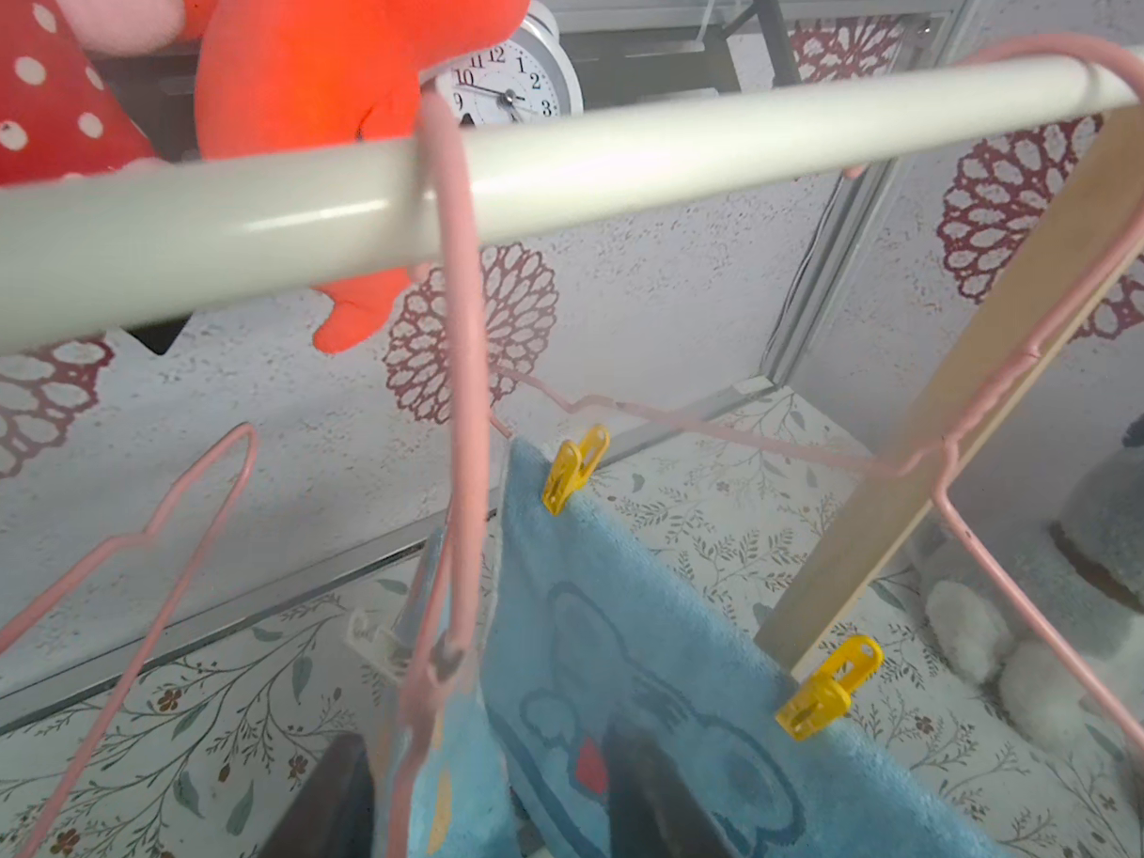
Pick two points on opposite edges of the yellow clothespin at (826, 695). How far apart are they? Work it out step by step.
Actual size ~ 5.0 cm
Edges: (789, 733), (877, 643)
Size in pixels = sqrt((877 - 789)**2 + (733 - 643)**2) = 126 px
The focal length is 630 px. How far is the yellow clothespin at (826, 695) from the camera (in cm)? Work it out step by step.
Depth = focal length * actual size / size in pixels = 630 * 5.0 / 126 = 25.0 cm
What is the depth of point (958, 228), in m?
0.629
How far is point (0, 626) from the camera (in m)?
0.426
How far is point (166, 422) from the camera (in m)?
0.412
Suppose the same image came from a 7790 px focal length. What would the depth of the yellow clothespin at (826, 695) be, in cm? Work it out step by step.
Depth = focal length * actual size / size in pixels = 7790 * 5.0 / 126 = 309.1 cm
